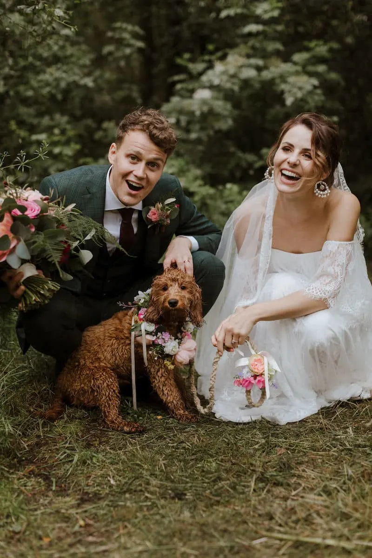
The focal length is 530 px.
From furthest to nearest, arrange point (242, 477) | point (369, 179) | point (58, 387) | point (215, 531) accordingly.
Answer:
point (369, 179)
point (58, 387)
point (242, 477)
point (215, 531)

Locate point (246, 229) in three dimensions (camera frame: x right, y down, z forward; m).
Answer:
(0.40, -0.33, 3.53)

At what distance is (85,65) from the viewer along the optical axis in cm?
845

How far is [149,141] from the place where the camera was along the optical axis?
306 cm

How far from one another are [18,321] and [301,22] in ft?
23.5

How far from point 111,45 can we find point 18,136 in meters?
2.26

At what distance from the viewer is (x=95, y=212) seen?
3.20 m

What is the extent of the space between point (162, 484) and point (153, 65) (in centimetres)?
839

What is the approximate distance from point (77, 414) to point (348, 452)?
1490 mm

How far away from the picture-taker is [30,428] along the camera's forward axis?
2924 millimetres

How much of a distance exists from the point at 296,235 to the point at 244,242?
34cm

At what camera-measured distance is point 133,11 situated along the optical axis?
8898mm

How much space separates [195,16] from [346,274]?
6912 millimetres

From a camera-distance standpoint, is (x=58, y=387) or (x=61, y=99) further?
(x=61, y=99)

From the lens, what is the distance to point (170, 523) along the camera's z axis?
2094mm

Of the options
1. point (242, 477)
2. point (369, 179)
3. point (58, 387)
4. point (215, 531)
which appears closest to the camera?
point (215, 531)

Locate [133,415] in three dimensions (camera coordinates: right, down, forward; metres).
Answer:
(-0.31, 0.79, 3.10)

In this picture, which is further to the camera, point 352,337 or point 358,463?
point 352,337

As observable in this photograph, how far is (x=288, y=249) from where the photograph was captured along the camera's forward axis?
11.4ft

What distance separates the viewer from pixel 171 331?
9.60ft

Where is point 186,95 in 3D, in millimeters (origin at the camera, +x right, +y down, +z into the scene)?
(4, -2867, 8336)

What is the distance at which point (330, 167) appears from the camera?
3188 mm
